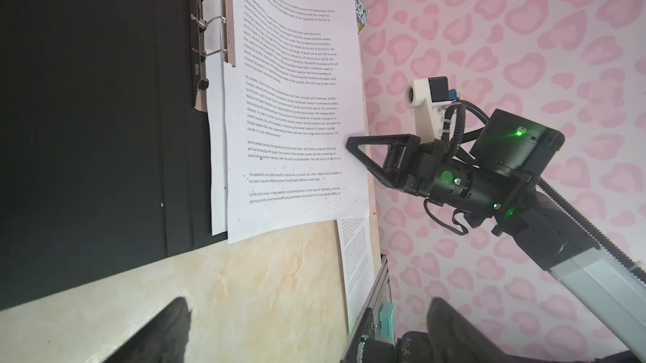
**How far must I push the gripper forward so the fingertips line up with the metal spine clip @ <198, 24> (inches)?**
The remaining forward travel before the fingers are even with the metal spine clip @ <198, 24> is 6.7 in.

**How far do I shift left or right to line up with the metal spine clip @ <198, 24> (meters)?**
The left-right offset of the metal spine clip @ <198, 24> with respect to the end effector is 0.085 m to the left.

